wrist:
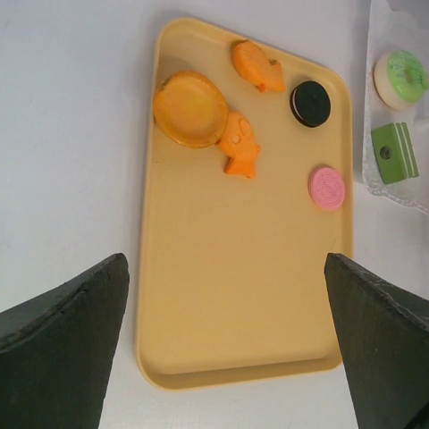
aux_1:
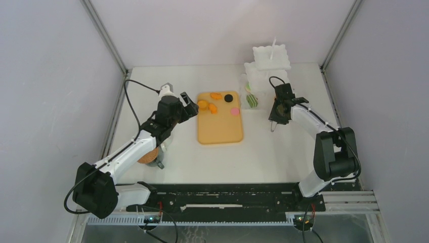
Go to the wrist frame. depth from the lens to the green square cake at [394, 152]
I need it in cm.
42.6
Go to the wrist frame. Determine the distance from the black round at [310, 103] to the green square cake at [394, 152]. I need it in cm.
11.6
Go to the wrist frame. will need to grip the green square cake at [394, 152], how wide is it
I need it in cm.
4.1
